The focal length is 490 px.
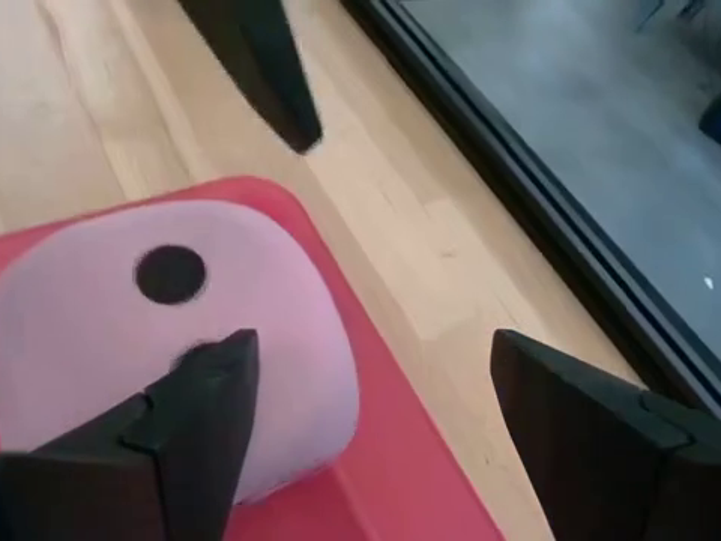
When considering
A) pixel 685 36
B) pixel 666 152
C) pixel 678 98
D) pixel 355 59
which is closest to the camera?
pixel 355 59

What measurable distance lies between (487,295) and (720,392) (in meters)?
0.123

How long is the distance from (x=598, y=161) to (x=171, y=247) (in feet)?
6.556

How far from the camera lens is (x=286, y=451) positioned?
4.33 inches

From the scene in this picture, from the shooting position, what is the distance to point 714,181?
2.009 meters

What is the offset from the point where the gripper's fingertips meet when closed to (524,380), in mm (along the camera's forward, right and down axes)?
(-16, 26, 3)

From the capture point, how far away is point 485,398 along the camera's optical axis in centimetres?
21.9

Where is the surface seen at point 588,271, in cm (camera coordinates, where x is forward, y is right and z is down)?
(26.6, 12.1, 0.0)

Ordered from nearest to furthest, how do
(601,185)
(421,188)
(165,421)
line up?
(165,421) < (421,188) < (601,185)

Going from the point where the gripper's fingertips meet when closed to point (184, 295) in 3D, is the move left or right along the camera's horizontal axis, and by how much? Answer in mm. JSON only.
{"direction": "left", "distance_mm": 47}

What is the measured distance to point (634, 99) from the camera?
216.9 cm

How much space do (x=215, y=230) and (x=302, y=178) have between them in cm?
13.3

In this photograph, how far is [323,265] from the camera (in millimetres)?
228

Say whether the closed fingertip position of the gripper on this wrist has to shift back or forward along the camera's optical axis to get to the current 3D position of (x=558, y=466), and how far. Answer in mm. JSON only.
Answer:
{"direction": "back", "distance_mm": 26}

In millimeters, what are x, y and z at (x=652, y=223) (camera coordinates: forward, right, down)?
(1740, 1011, -165)

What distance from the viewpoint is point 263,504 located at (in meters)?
0.168

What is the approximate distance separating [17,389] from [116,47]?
0.228 m

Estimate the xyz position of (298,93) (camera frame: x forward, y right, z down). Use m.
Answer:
(0.092, -0.012, -0.033)

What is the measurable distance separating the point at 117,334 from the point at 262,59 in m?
0.067

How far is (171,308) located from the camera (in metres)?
0.112

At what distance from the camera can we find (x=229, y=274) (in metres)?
0.121

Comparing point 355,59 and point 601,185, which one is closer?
point 355,59

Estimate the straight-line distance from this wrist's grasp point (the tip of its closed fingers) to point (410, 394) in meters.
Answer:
0.105

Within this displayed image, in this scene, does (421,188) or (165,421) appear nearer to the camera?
(165,421)

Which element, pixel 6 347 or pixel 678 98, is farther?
pixel 678 98

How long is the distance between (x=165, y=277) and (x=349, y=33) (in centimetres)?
27.7

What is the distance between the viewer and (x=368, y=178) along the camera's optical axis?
0.881ft
